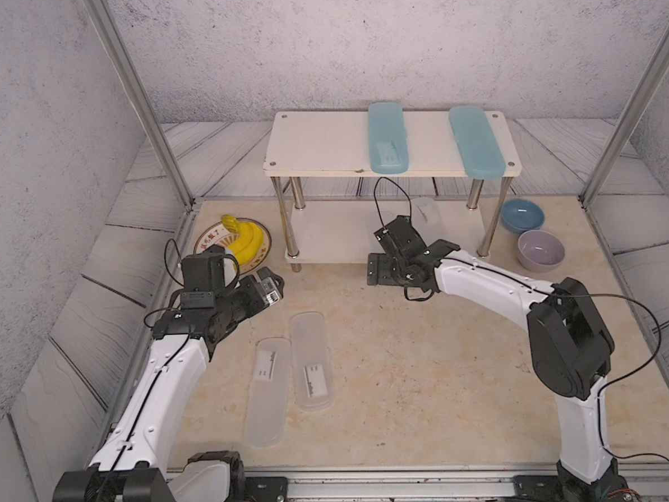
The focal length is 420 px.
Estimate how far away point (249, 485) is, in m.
0.763
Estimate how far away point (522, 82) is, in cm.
100.4
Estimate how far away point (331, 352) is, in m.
0.927
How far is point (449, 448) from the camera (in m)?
0.811
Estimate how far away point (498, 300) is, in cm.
58.7
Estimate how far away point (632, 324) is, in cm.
98.1
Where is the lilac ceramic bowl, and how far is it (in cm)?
(538, 251), 107.7 cm
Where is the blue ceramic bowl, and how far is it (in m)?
(519, 216), 1.169 m
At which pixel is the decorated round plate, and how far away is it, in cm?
(215, 234), 114.5 cm
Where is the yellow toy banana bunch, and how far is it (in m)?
(246, 242), 1.065 m
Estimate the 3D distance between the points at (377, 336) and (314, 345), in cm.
14.3
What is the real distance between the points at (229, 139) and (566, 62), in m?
0.843
